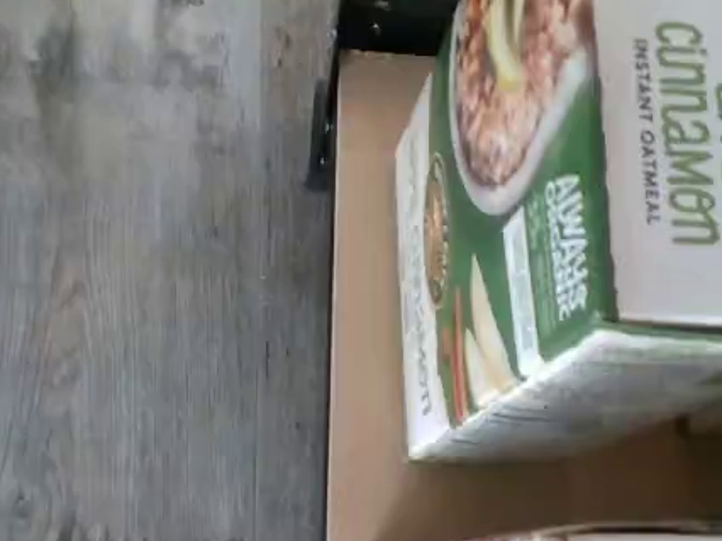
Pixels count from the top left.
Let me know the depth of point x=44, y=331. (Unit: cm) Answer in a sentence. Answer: From the viewpoint of this photo, point x=44, y=331 is 46.8cm away.
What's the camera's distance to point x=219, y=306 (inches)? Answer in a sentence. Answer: Seen from the camera, point x=219, y=306 lies at a depth of 18.9in.
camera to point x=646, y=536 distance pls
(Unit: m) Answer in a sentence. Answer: Point x=646, y=536 appears at a camera distance of 0.181m.
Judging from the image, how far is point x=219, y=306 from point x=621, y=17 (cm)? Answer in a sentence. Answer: distance from point x=219, y=306 to point x=621, y=17 is roughly 30.1cm
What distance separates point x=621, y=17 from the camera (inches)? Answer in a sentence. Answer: Measured from the camera, point x=621, y=17 is 8.4in away.
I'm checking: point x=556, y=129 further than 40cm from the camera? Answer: No
